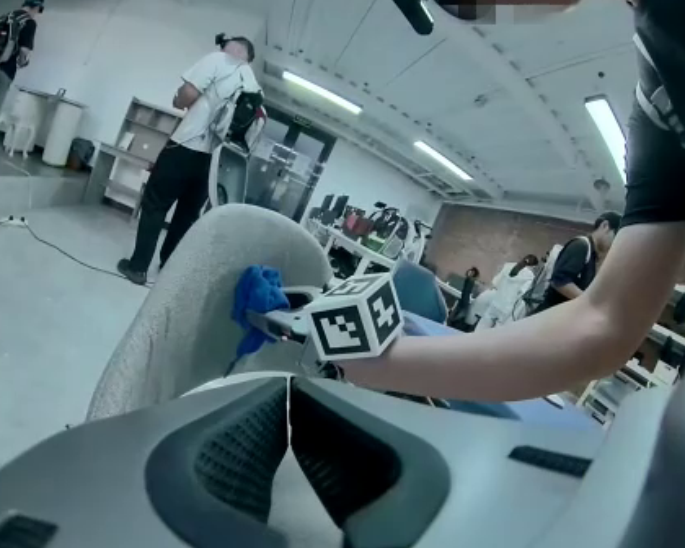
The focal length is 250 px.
Q1. Camera distance of point (325, 48)? (Unit: metres) Format: JSON
A1. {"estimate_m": 2.57}

Q2. Give an estimate of the distance between the cloth located at (253, 292) and point (333, 245). (Unit: metres) Format: JSON
A2. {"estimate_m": 3.48}

Q3. From the camera's point of view, how much farther is point (367, 97) than point (261, 261)? (Unit: metres) Format: JSON
A3. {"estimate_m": 3.10}

Q4. Please tell me the depth of point (405, 77) as seen from the camera. (Unit: metres) Format: JSON
A4. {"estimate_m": 2.74}

Q5. how far is it point (106, 173) to point (367, 97)
(Unit: metres) Format: JSON
A5. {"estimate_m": 3.91}

Q6. Can you measure point (405, 77) to point (444, 118)? (Unit: metres) Format: JSON
A6. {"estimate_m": 0.98}

Q7. Under 0.57 m from the camera, the cloth located at (253, 292)? Format: JSON
A7. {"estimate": true}

Q8. depth of point (106, 173)
(Unit: metres) Format: JSON
A8. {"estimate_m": 1.89}

